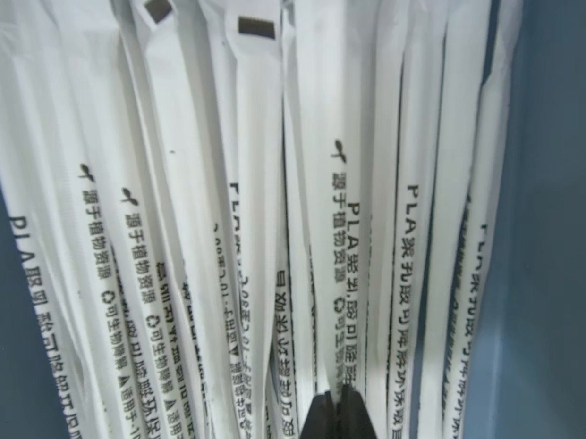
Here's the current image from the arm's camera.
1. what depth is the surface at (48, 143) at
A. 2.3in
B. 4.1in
B
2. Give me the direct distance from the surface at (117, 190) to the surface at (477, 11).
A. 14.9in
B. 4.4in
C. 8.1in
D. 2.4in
B
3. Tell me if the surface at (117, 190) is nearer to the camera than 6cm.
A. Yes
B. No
B
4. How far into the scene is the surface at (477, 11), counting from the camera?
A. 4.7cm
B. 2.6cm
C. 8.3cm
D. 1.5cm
C
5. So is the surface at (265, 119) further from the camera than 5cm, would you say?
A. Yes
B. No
A
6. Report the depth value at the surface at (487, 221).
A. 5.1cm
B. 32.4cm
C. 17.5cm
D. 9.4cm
D
